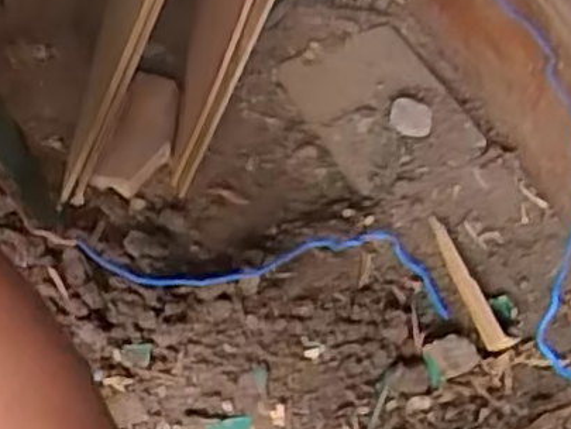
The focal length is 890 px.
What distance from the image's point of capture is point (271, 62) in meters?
0.581

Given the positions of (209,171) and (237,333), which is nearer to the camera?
(237,333)

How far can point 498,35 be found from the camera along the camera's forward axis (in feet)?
1.722

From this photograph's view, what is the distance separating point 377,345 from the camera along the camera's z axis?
46.0cm

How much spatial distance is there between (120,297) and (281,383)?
9.6cm

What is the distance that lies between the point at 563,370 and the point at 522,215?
0.092 meters

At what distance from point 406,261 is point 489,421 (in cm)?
9.3

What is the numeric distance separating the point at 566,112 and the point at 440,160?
7.4 centimetres

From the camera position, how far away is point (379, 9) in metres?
0.601

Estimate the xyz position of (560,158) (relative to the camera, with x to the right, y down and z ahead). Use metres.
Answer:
(0.157, -0.032, 0.508)

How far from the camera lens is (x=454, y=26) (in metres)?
0.557

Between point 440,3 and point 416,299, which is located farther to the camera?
point 440,3

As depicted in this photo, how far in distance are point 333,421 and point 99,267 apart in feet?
0.481

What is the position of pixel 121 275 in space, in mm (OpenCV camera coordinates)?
(-87, 33, 471)

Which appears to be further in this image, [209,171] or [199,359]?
[209,171]

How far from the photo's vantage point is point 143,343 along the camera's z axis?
17.56 inches

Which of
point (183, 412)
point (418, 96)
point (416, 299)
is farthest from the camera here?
point (418, 96)

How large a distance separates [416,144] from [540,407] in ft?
0.530

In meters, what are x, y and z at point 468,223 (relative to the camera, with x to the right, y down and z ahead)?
(0.105, 0.005, 0.510)

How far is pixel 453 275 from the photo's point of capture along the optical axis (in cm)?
49.4

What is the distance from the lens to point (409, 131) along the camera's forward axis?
20.81 inches

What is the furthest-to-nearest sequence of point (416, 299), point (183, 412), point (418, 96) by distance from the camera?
point (418, 96)
point (416, 299)
point (183, 412)

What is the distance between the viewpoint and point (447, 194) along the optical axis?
51.0 centimetres
